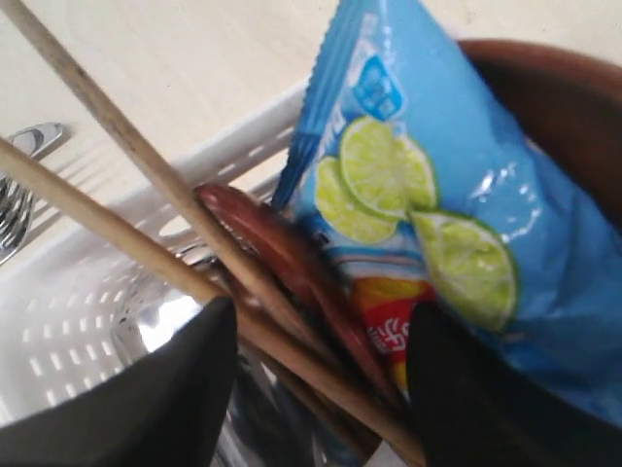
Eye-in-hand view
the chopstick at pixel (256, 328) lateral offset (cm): left by 1.4
